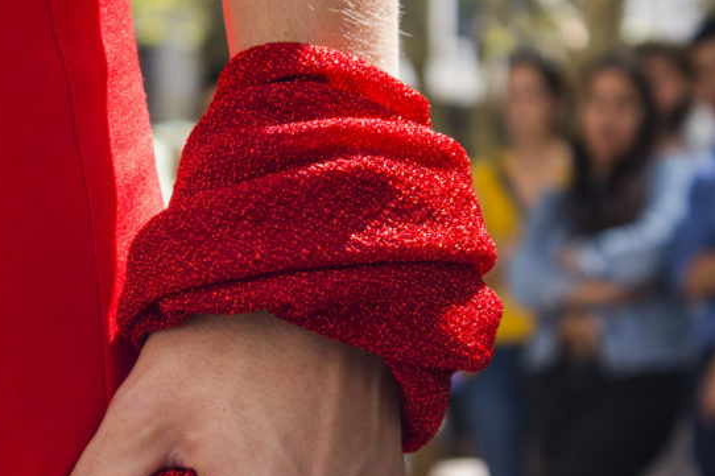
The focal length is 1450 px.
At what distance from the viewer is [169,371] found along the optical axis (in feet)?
2.74

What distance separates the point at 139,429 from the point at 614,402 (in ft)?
14.9

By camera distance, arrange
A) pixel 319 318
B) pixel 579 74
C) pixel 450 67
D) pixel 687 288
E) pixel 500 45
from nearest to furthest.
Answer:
pixel 319 318
pixel 687 288
pixel 579 74
pixel 500 45
pixel 450 67

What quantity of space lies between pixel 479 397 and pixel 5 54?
18.4 feet

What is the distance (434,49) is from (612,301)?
7.61 metres

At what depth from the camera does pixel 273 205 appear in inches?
32.5

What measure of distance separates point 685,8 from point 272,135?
68.3 feet

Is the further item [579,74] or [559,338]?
[579,74]

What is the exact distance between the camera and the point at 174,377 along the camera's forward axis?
83 centimetres

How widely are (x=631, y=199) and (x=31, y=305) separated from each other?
4.77 m

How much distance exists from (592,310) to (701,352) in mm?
408

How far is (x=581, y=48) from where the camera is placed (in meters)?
11.6

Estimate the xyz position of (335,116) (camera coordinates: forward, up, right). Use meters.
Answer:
(0.86, 0.07, -0.01)

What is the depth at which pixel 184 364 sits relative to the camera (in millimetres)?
836

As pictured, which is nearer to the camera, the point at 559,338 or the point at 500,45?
the point at 559,338

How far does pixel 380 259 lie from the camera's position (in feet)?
2.68

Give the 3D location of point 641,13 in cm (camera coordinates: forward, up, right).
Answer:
(2071, 315, 399)

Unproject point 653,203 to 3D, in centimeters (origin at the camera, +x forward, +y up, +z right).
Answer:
(543, 13, 109)

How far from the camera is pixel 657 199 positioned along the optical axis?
5425 mm

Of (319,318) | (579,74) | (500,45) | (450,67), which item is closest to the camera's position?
(319,318)

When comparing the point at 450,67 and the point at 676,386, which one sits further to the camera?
the point at 450,67

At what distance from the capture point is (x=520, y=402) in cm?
629

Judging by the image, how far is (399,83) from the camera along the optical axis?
2.95ft
